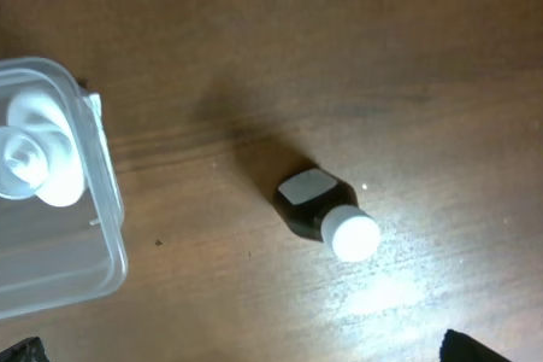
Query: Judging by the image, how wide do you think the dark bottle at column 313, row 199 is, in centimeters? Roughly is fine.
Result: roughly 5 cm
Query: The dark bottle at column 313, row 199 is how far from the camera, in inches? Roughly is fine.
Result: roughly 10 in
